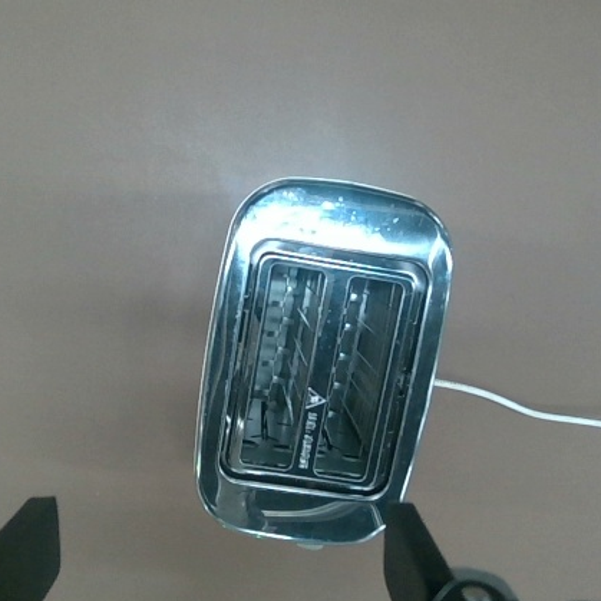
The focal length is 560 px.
**gripper to the toaster: go left or go right? Reply in plain English.**
Right, judging by the image.

**The toaster: still ahead of the fingertips after they advance 10 in in the direction they face? True or false?**
false

